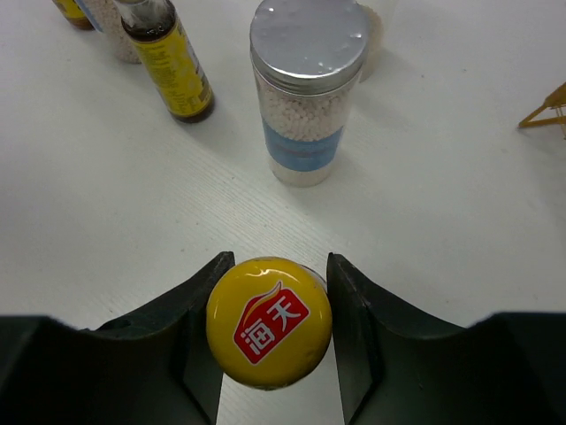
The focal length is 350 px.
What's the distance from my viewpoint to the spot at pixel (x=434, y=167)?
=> 0.295 m, roughly.
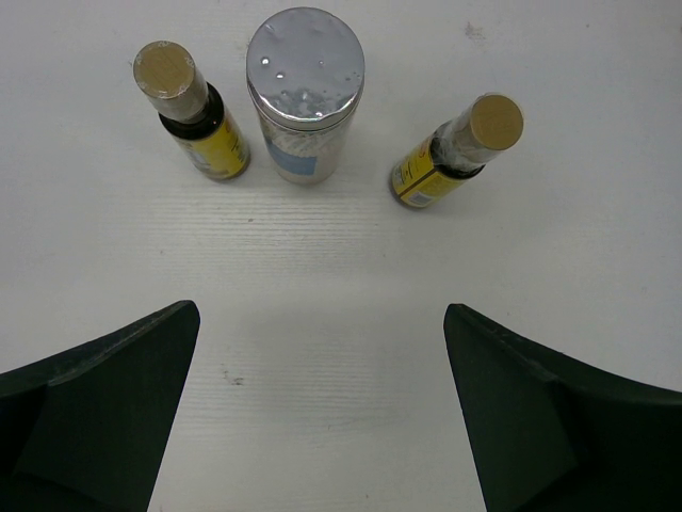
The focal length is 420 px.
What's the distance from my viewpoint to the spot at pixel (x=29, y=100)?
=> 0.323 m, roughly.
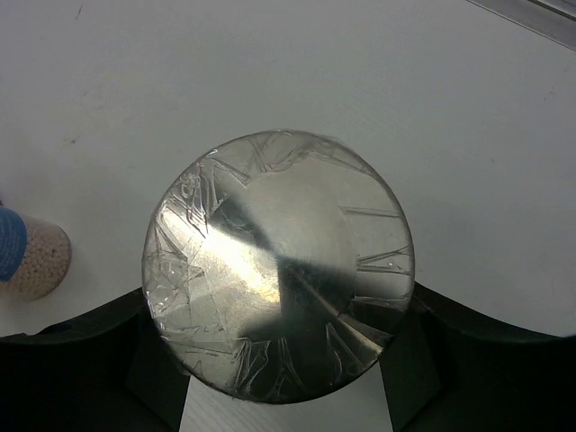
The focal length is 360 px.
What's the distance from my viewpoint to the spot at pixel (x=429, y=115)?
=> 0.257 m, roughly.
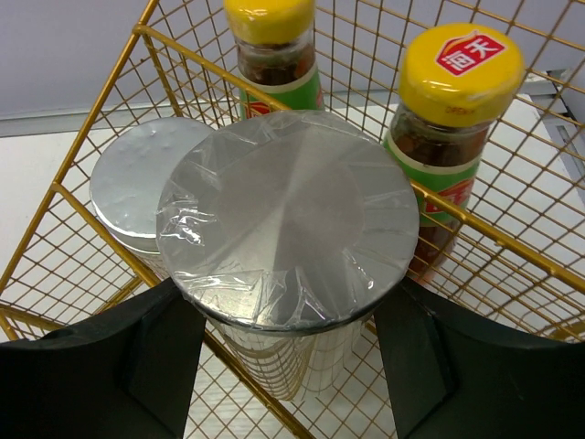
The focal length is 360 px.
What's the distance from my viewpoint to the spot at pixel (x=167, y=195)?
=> 0.096 m, roughly.
